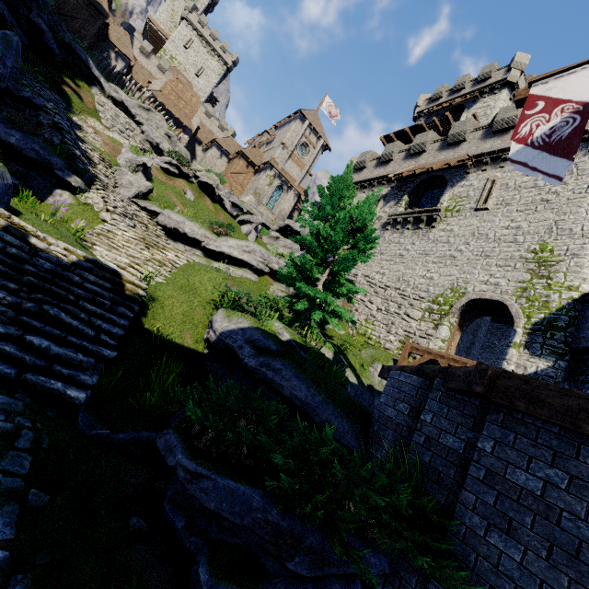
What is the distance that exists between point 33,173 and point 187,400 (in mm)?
15020

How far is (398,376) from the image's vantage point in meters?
6.15

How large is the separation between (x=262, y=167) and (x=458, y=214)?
1140 inches

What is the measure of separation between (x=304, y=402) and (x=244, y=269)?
37.5 ft

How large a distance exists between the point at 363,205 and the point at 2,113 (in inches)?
722

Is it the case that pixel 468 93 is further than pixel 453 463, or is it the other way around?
pixel 468 93

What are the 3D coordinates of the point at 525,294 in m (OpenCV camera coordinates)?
(10.99, 0.02, 14.04)

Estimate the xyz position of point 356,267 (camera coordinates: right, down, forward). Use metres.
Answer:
(4.76, -2.08, 22.56)

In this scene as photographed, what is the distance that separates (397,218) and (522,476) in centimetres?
2051

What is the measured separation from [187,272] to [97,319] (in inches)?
233

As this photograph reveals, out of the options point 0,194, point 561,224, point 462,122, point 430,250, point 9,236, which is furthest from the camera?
point 462,122

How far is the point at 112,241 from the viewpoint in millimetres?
11742

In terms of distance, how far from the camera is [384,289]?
19.5 meters

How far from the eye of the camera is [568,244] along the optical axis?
13.8 meters

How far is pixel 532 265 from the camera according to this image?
14445 mm

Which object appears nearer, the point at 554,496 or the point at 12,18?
the point at 554,496

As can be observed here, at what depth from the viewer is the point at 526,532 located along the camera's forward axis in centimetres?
335

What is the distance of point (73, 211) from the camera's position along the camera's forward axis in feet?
42.9

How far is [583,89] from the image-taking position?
5.20m

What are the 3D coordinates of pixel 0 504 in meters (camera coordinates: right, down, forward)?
(-2.76, 1.97, 2.77)

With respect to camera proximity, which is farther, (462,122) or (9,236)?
(462,122)

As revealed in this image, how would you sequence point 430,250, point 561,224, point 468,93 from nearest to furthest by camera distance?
point 561,224, point 430,250, point 468,93

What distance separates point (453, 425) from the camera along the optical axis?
4598 millimetres
